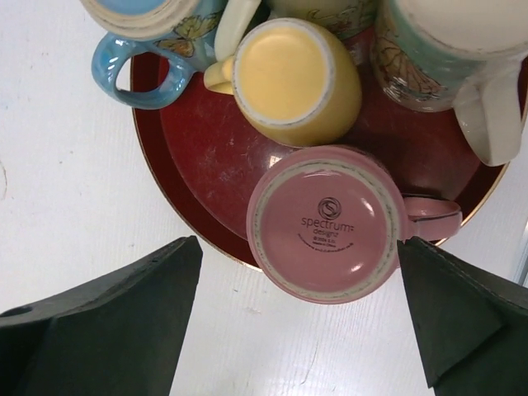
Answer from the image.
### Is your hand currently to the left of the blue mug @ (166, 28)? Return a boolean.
False

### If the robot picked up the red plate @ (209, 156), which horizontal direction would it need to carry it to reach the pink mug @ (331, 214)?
Right

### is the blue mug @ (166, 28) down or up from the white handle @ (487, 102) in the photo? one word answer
Up

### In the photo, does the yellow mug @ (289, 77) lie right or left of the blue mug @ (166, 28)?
Right

